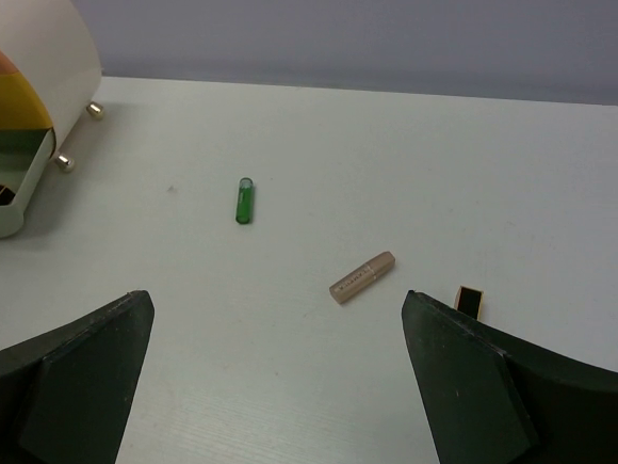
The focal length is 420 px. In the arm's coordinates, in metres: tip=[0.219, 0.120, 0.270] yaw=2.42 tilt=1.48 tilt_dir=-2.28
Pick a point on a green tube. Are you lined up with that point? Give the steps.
Green tube: at (246, 189)
Where the gripper would land if it went straight down: (314, 447)
Error right in the image ≈ -0.074 m
Error up in the image ≈ 0.307 m
Image right, in the arm's axes = (cos(yaw), sin(yaw)) = (cos(2.42), sin(2.42)) = (-0.751, 0.661)
Image up, in the arm's axes = (-sin(yaw), cos(yaw)) = (-0.661, -0.751)
Move = error right × image right + error up × image up = -0.074 × (-0.751, 0.661) + 0.307 × (-0.661, -0.751) = (-0.147, -0.279) m
Target = tip + move = (0.219, 0.120) + (-0.147, -0.279) = (0.072, -0.159) m
Length of the move = √((-0.147)² + (-0.279)²) = 0.315 m
Lined up (within 0.02 m)? 0.315 ≥ 0.02, so no
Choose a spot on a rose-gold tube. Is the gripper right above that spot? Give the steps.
Rose-gold tube: at (367, 274)
Where the gripper would land if it went straight down: (314, 447)
Error right in the image ≈ 0.064 m
Error up in the image ≈ 0.165 m
Image right, in the arm's axes = (cos(yaw), sin(yaw)) = (cos(2.42), sin(2.42)) = (-0.751, 0.661)
Image up, in the arm's axes = (-sin(yaw), cos(yaw)) = (-0.661, -0.751)
Move = error right × image right + error up × image up = 0.064 × (-0.751, 0.661) + 0.165 × (-0.661, -0.751) = (-0.157, -0.082) m
Target = tip + move = (0.219, 0.120) + (-0.157, -0.082) = (0.062, 0.038) m
Length of the move = √((-0.157)² + (-0.082)²) = 0.177 m
Lined up (within 0.02 m)? 0.177 ≥ 0.02, so no
